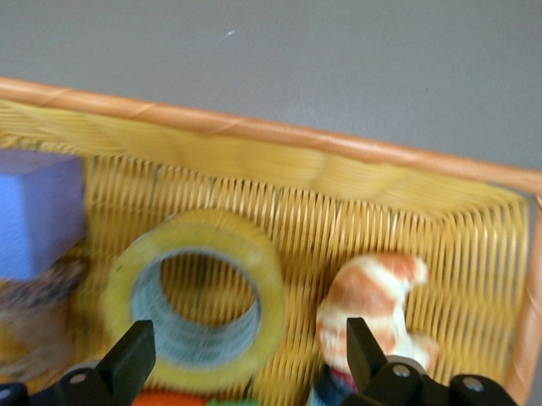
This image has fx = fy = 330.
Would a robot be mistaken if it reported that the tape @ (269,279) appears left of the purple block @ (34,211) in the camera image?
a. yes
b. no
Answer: a
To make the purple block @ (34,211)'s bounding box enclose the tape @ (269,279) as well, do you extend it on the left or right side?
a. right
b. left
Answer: a
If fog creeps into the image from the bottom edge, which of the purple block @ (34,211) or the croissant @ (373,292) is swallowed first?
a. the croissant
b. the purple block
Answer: a
